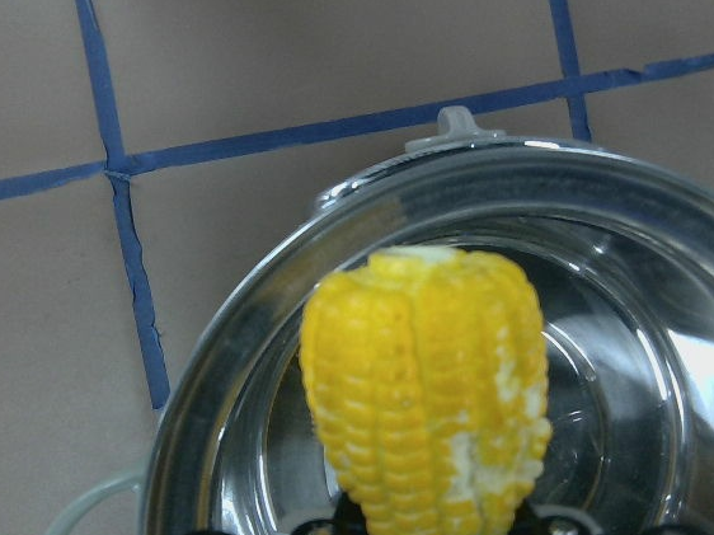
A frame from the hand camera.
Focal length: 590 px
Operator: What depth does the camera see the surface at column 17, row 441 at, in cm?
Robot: 30.2
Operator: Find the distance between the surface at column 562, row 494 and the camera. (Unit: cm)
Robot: 28.2
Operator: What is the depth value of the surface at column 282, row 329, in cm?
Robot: 18.6
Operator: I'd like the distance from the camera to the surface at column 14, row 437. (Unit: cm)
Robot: 30.2
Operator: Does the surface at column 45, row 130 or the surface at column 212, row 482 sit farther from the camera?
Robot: surface at column 45, row 130
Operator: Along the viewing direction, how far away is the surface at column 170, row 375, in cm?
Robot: 30.5
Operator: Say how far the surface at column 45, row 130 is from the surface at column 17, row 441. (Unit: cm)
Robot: 15.7
